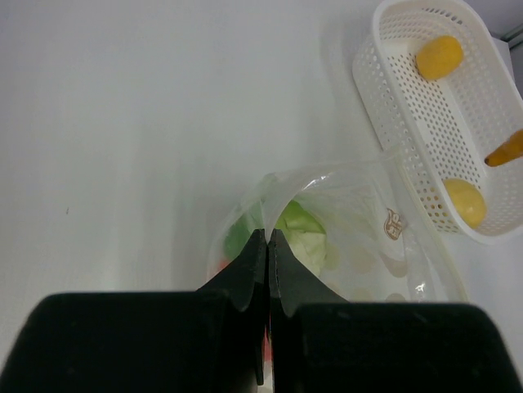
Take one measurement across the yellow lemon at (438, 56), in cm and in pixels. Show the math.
Actual span ≈ 5.8 cm
Opposite edges: (431, 41), (447, 74)
Span in the image = √((447 - 431)² + (74 - 41)²) = 37 px
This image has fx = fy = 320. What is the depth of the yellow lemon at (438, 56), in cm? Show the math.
Distance from the camera = focal length × actual span / span in the image = 320 × 5.8 / 37 = 50.2 cm
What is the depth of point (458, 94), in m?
0.54
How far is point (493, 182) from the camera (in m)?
0.53
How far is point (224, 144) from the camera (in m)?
0.38
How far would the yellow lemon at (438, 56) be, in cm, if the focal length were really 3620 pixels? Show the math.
Distance from the camera = focal length × actual span / span in the image = 3620 × 5.8 / 37 = 567.5 cm
